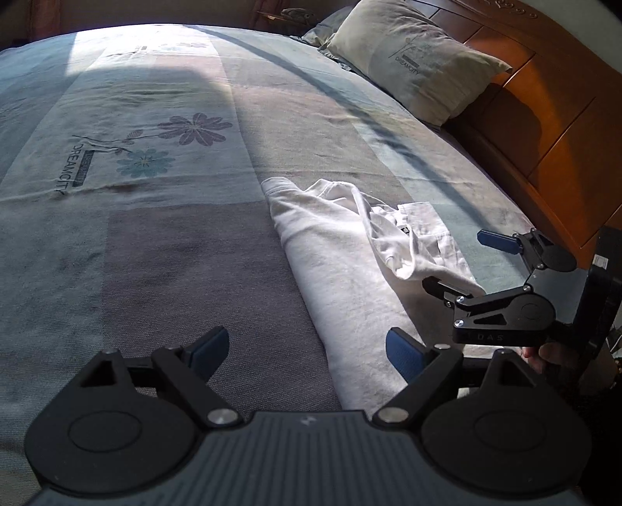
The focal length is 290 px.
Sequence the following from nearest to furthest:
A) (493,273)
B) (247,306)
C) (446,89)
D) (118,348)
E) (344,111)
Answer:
(118,348) → (247,306) → (493,273) → (344,111) → (446,89)

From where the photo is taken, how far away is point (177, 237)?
23.1 centimetres

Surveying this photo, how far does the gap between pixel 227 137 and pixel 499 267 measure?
463 millimetres

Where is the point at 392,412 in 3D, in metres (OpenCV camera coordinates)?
(0.020, 0.037, 0.061)

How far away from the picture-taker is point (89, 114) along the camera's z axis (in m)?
0.294

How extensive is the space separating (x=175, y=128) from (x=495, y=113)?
87.7cm

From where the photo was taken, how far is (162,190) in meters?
0.260

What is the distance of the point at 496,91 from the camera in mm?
652

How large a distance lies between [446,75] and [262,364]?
0.852m

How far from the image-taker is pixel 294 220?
0.269 m

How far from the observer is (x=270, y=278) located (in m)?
0.237

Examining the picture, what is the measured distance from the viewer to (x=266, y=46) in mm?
820

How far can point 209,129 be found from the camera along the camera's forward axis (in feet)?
1.172

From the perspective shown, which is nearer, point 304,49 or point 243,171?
point 243,171

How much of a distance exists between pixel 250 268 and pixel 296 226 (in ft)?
0.195

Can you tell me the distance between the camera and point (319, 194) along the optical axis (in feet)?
1.031

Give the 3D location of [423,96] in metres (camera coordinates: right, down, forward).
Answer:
(0.330, -0.470, 0.694)

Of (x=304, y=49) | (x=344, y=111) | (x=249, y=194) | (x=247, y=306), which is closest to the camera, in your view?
(x=247, y=306)

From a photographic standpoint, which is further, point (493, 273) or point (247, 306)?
point (493, 273)

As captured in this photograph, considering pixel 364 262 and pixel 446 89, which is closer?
pixel 364 262

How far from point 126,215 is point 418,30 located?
0.945 m

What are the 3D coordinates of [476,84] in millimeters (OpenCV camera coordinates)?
(485, -507, 621)

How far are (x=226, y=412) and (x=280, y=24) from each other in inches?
75.29
